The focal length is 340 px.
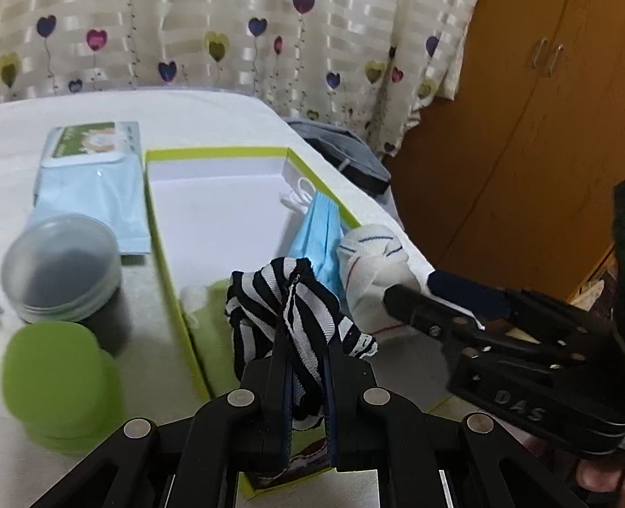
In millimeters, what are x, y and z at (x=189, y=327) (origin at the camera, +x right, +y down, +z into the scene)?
(-62, 38, 159)

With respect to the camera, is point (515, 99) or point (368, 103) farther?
point (368, 103)

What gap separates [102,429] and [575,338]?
0.750 feet

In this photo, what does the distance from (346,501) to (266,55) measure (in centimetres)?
83.2

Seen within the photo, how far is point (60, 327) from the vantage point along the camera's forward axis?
4.23 inches

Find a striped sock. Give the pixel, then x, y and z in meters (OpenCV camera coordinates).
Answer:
(299,310), at (-0.005, 0.019, 0.114)

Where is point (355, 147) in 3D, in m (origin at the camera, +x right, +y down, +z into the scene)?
(0.109, -0.266, 0.805)

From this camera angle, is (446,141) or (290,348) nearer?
(290,348)

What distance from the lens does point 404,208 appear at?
1.13 metres

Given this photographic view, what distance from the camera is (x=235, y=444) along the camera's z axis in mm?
68

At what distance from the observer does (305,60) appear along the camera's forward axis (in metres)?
0.79

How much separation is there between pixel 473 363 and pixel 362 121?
1.01 metres

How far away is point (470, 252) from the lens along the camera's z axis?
3.091 ft

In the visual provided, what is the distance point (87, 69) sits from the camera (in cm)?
49.7

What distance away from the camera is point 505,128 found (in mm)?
768

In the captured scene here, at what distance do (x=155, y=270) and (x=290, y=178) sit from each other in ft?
0.58

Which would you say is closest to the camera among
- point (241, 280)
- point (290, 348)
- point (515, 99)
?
point (290, 348)

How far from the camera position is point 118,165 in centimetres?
19.0
